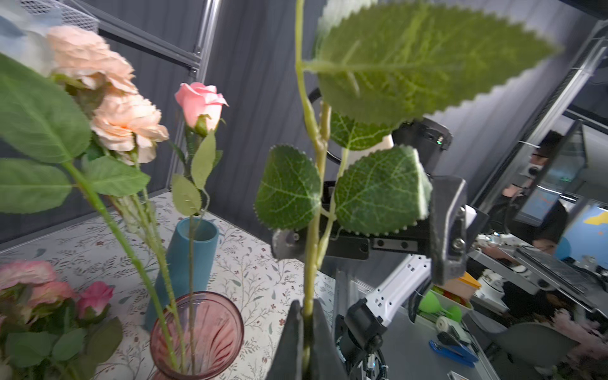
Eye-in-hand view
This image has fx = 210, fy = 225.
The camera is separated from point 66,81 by 15.5 cm.
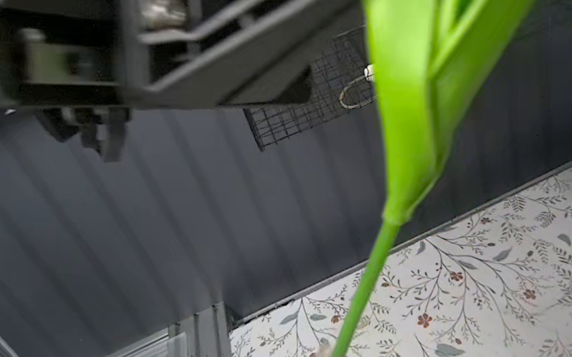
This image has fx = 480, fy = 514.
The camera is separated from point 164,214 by 65.6 cm.
